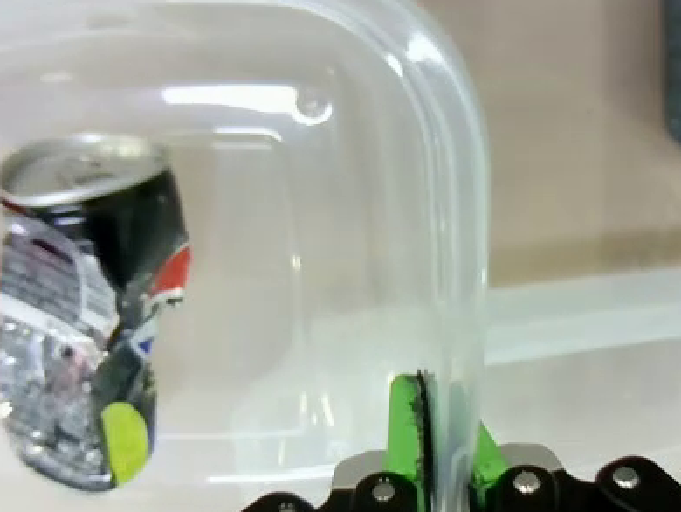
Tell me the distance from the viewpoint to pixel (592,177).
321 mm

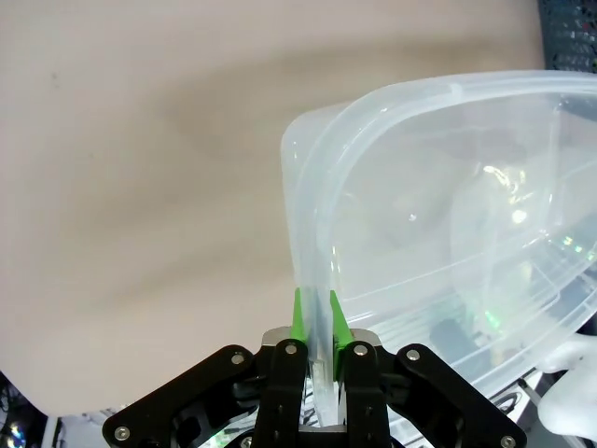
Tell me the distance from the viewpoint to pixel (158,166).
301 mm

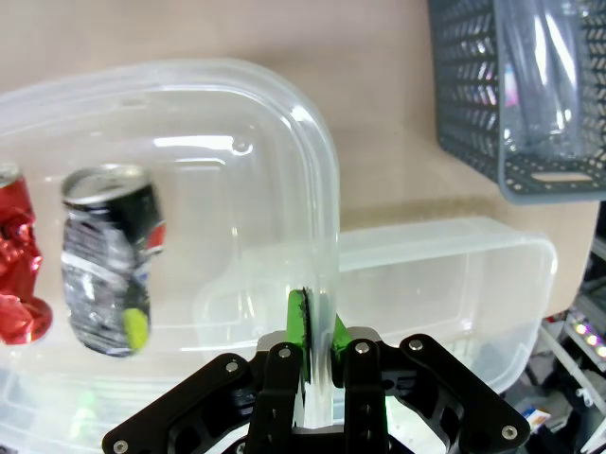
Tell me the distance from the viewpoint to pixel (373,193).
329 mm

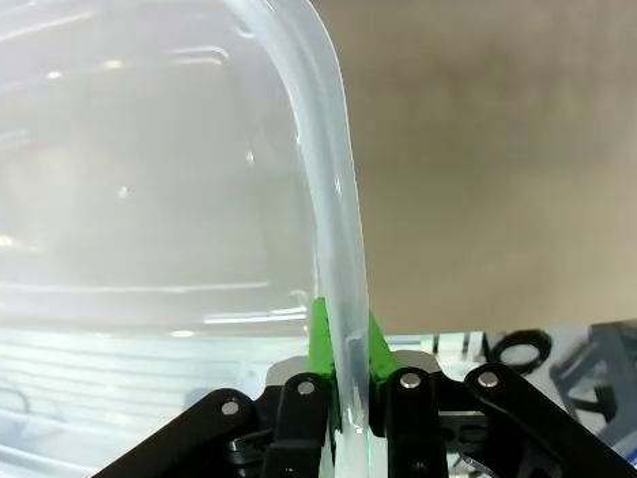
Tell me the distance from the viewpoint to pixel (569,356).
1499 mm

